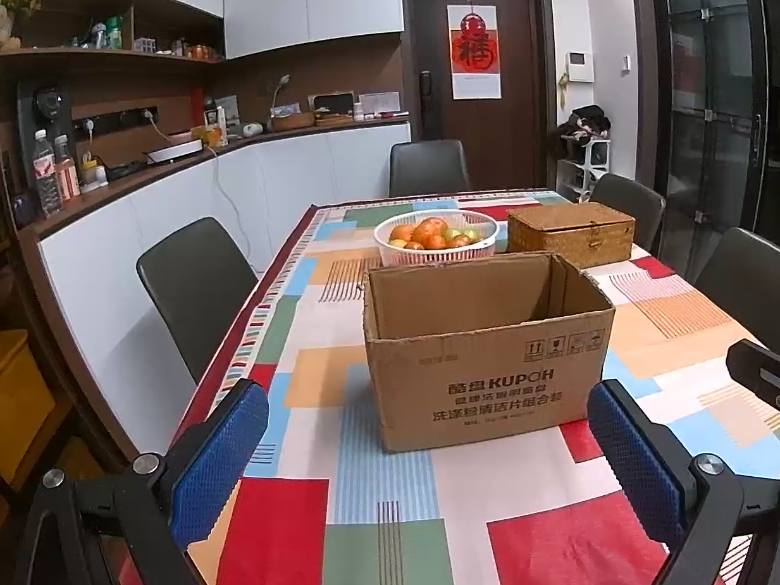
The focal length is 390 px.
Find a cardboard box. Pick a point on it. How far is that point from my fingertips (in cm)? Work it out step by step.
Where the fingertips would meet: pixel (427, 374), depth: about 13.1 cm
Cardboard box: pixel (487, 346), depth: about 32.5 cm
Ahead = object depth - fingertip depth = 32.5 - 13.1 = 19.4 cm
Right of the fingertips: about 5.1 cm
Down from the fingertips: about 2.8 cm
Distance = sqrt(ahead^2 + right^2 + down^2) = sqrt(19.4^2 + 5.1^2 + 2.8^2) = 20.3 cm
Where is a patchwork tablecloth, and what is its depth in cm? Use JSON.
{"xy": [395, 480], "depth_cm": 34.8}
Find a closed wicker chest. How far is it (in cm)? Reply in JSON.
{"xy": [572, 234], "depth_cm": 71.2}
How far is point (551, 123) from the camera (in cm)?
235.1
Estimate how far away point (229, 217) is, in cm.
162.0
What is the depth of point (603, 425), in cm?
10.0
